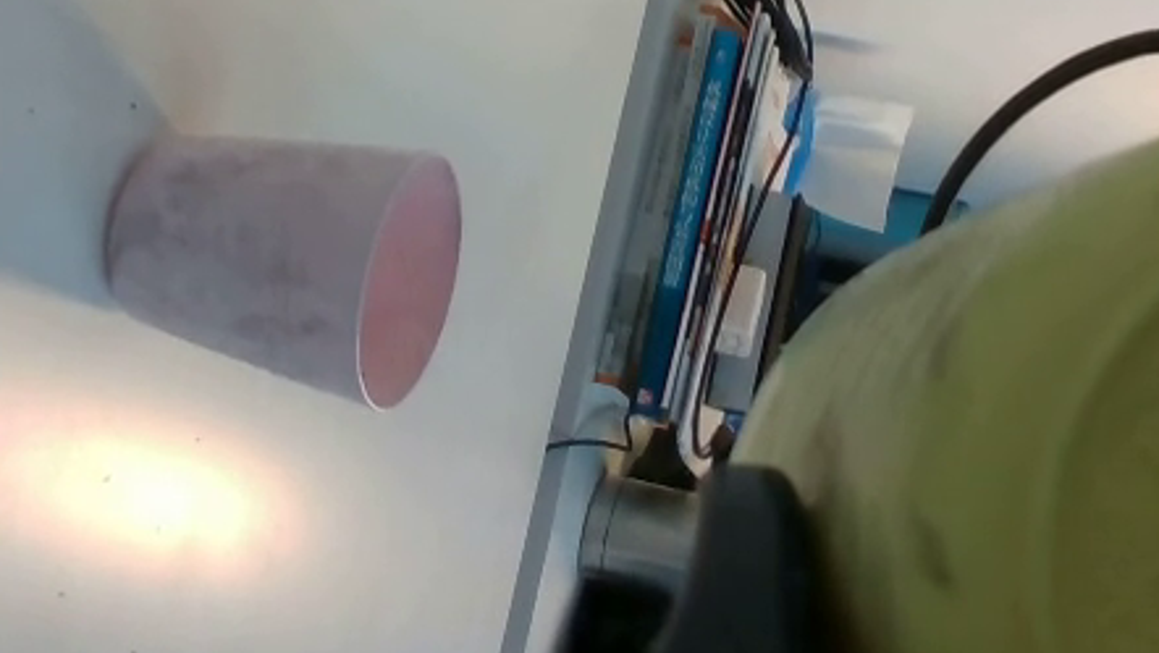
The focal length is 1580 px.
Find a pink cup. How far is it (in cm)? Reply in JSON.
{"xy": [294, 266], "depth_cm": 43.7}
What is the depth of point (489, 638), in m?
0.961
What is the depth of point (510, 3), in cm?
78.4
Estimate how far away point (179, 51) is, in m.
0.488
